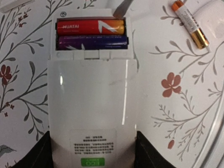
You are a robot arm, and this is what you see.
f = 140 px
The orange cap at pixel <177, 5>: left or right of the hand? right
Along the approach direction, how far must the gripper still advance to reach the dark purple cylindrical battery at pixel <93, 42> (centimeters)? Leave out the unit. 2.2
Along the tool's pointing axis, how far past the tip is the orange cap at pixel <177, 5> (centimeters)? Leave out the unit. 4.0
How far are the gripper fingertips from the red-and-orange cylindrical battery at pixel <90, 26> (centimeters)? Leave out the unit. 7.6
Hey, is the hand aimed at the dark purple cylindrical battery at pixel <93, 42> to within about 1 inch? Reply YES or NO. NO
